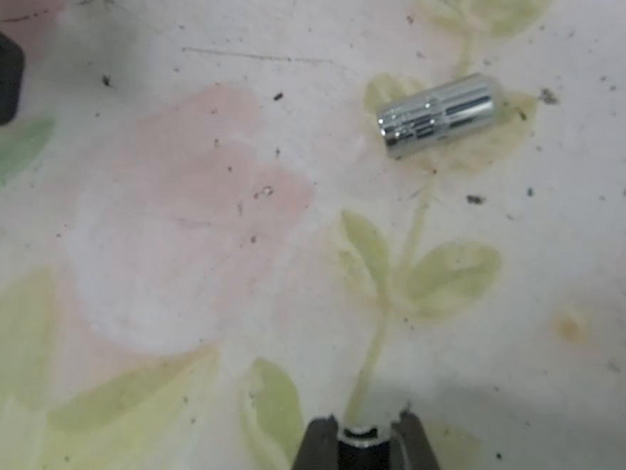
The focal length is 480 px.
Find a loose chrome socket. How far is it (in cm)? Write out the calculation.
Position in the image: (440, 115)
Opposite edges: (380, 134), (499, 90)
Apparent size = sqrt((499 - 380)^2 + (134 - 90)^2) = 127 px
Actual size ≈ 2.8 cm
Depth = focal length * actual size / apparent size = 480 * 2.8 / 127 = 10.6 cm
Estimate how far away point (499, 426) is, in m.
0.103
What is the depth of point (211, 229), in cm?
11.8
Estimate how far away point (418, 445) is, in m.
0.085
